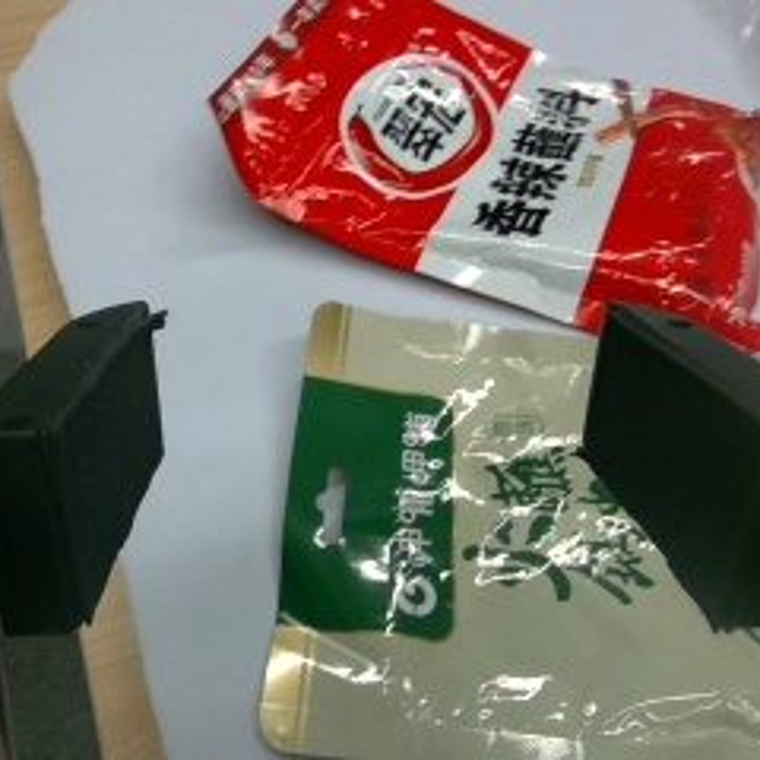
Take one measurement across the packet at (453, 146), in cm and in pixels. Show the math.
Physical size ≈ 20.5 cm
Edges: (236, 73), (757, 250)
Size in the image = sqrt((757 - 236)^2 + (250 - 73)^2) = 550 px
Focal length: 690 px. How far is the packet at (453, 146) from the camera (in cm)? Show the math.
Distance = focal length * physical size / size in the image = 690 * 20.5 / 550 = 25.7 cm
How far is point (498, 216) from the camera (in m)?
0.26
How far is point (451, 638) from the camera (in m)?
0.18
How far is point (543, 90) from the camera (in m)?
0.31
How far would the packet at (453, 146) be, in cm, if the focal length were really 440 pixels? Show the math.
Distance = focal length * physical size / size in the image = 440 * 20.5 / 550 = 16.4 cm
